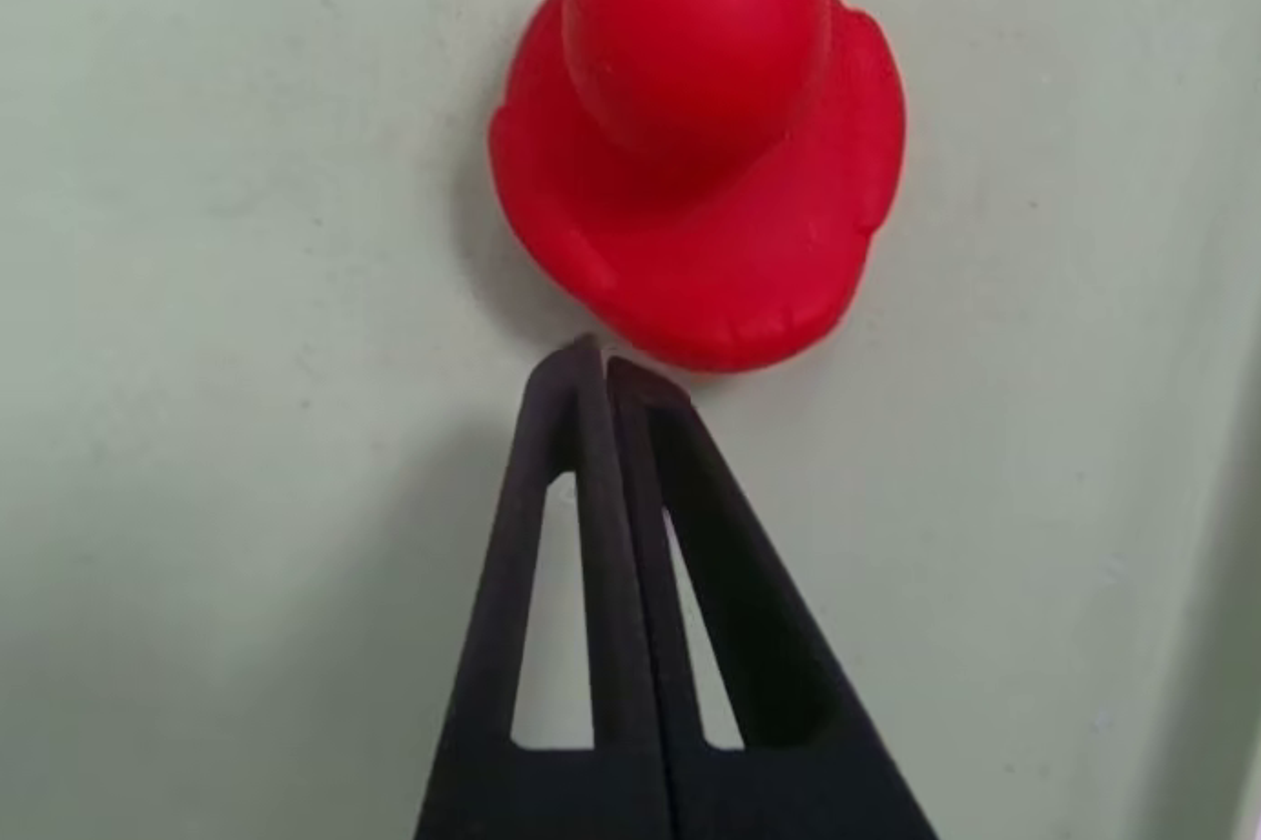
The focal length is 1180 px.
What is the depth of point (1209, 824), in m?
0.149
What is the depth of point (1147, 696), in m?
0.151
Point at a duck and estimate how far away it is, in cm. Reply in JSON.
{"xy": [698, 121], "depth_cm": 11.0}
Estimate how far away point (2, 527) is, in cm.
15.5
